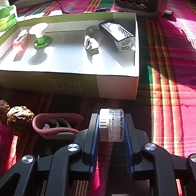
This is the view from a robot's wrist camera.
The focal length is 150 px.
Q: Would you say point column 18, row 37 lies more than 30 centimetres from where the camera is? True or false?
A: false
Q: I'd like to know the distance between point column 18, row 37 and point column 163, row 86. Report lengths in centimeters. No need to be exact. Write numbers in words.
A: twenty-five centimetres
Q: Distance between point column 7, row 18 and point column 2, row 136 please
Report lengths in centimeters. No need to be exact. Write numbers in words.
A: thirty-one centimetres
Q: closer to camera: point column 114, row 79 or point column 66, row 193?
A: point column 66, row 193
Q: Tell me whether point column 163, row 86 is closer to the camera than point column 189, row 151. True or false?
A: false
Q: Depth reading at point column 7, row 18 (centimeters)? No need to be exact. Write numbers in words.
A: twenty-nine centimetres
Q: Straight-line distance, point column 66, row 193 to point column 114, row 79 (centimeters)? No need to be exact. Write numbers in words.
A: ten centimetres
Q: Given 31 centimetres, is point column 2, row 136 nearer the camera than that? True or false?
A: true
